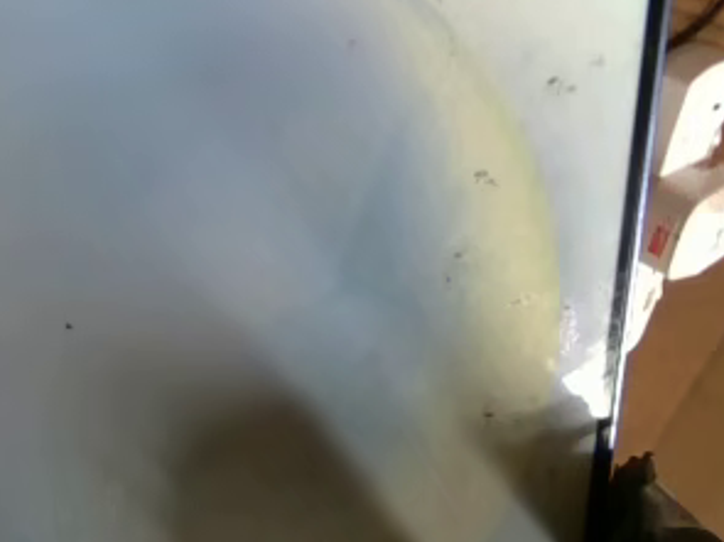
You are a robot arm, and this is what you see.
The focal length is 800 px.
### Compute the depth of point (x=175, y=347) in camera coordinates. Reply in plain English.
The depth is 8.5 cm.

### How far apart, point to point, are point (x=533, y=118) and point (x=111, y=280)? Reply in plain English.
~4.6 cm

### what is distance of point (x=104, y=91) to the camera
Reply in plain English.
Somewhere near 7.5 cm.

